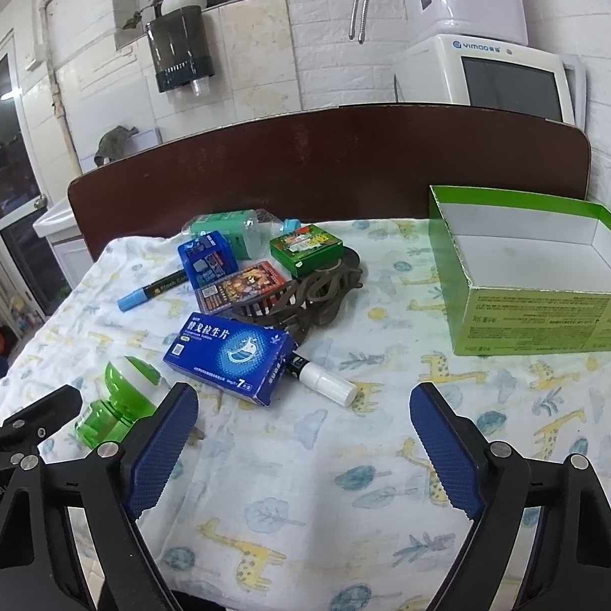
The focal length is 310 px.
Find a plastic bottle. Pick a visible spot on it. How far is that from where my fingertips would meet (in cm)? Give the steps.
Where the fingertips would meet: at (307, 387), depth ≈ 12.9 cm
Plastic bottle: at (247, 229), depth ≈ 34.5 cm
Forward = object depth - fingertip depth = 34.5 - 12.9 = 21.6 cm
Right of the fingertips ≈ -6.8 cm
Down from the fingertips ≈ -12.0 cm
Total distance = √(forward² + right² + down²) = √(21.6² + (-6.8)² + (-12.0)²) = 25.6 cm
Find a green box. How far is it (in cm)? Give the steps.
Position in the image: (305, 250)
Edge pixels: (278, 261), (337, 237)
Size in pixels = √((337 - 278)² + (261 - 237)²) = 64 px
True size ≈ 6.5 cm
Depth = focal length × true size / size in pixels = 310 × 6.5 / 64 = 31.5 cm
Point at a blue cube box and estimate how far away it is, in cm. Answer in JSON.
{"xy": [241, 358], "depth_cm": 21.6}
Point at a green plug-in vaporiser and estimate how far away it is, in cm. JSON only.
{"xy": [132, 380], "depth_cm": 17.7}
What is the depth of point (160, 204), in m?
0.403
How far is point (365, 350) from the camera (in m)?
0.239
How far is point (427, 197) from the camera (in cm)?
34.3
